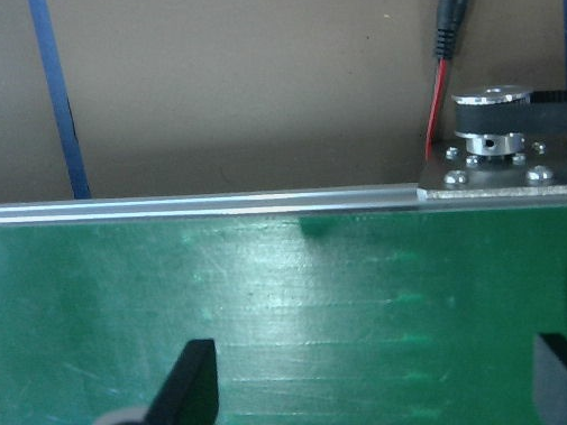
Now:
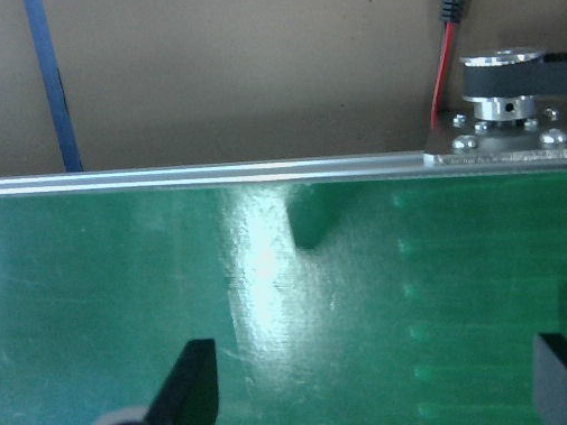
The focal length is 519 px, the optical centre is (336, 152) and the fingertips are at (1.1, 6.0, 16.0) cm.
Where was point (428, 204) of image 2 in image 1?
[420, 235]
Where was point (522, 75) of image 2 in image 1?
[510, 114]
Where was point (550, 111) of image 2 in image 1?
[538, 145]
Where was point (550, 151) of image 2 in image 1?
[535, 188]
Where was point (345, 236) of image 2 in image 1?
[339, 261]
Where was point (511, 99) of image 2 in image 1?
[500, 136]
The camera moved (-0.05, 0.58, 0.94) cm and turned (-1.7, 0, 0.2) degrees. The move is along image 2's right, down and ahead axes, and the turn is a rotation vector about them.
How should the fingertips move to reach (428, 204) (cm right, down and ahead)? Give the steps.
Same point in image 1: (420, 235)
Lens distortion: small
Without the rotation = (420, 235) rotated by (1.7, 0, -0.2) degrees = (420, 219)
Parallax in y = 219 − 204 = 15 px
Pixels from centre = 219 − 152 = 67 px
Depth = (focal length × move down − pixels from centre × move ahead) / parallax = (519 × 0.58 − 67 × 0.94) / 15 = (301.02 − 62.98) / 15 = 238.04 / 15 = 15.9 cm
Right of the camera = (x − centre x) × depth / focal length = (428 − 336) × 15.9 / 519 = 2.8 cm
Down from the camera = (y − centre y) × depth / focal length = (204 − 152) × 15.9 / 519 = 1.6 cm
From the fingertips = (right, down, depth) − fingertips = (2.8, 1.6, 15.9) − (1.1, 6.0, 16.0) = (1.7, -4.4, -0.1) cm
Would closing now pinch that exact spot? no
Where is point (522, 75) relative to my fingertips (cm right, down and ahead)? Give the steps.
Same point in image 1: (510, 114)
Lens distortion: small
Without the rotation = (510, 114) rotated by (1.7, 0, -0.2) degrees = (510, 98)
Parallax in y = 98 − 75 = 23 px
Pixels from centre = 98 − 152 = -54 px
Depth = (focal length × move down − pixels from centre × move ahead) / parallax = (519 × 0.58 − (-54) × 0.94) / 23 = (301.02 − (-50.76)) / 23 = 351.78 / 23 = 15.3 cm
Right of the camera = (x − centre x) × depth / focal length = (522 − 336) × 15.3 / 519 = 5.5 cm
Down from the camera = (y − centre y) × depth / focal length = (75 − 152) × 15.3 / 519 = -2.3 cm
From the fingertips = (right, down, depth) − fingertips = (5.5, -2.3, 15.3) − (1.1, 6.0, 16.0) = (4.4, -8.3, -0.7) cm
Would closing now pinch that exact spot? no
